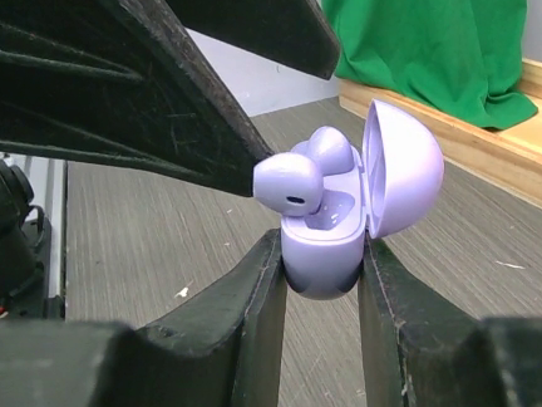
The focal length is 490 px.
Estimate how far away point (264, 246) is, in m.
0.13
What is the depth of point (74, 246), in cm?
50.3
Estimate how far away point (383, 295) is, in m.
0.09
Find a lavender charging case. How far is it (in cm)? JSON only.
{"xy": [390, 189], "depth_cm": 10.6}
